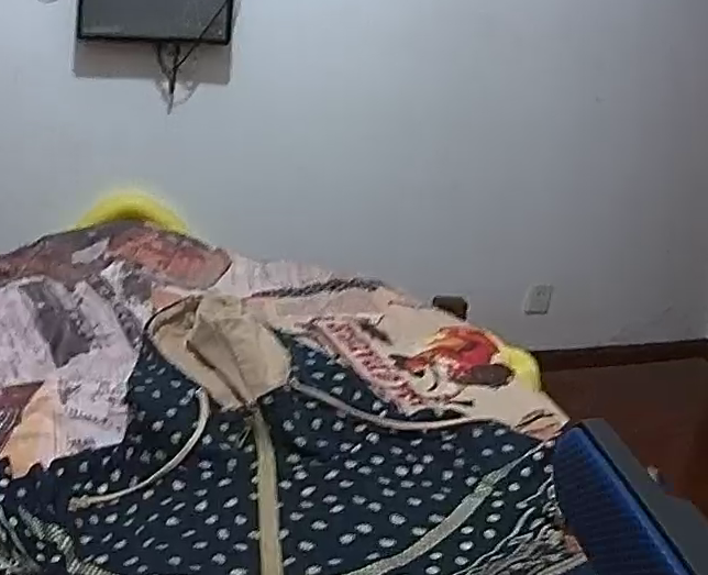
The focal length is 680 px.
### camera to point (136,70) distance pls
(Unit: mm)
Its depth is about 1639 mm.

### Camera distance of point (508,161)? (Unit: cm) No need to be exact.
Point (508,161) sits about 200 cm away.

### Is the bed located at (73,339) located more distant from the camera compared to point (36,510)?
Yes.

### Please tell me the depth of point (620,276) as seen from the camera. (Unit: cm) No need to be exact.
Somewhere near 225 cm.

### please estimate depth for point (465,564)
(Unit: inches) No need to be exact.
It's about 19 in away.

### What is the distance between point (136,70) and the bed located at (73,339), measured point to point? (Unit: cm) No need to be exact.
roughly 104 cm

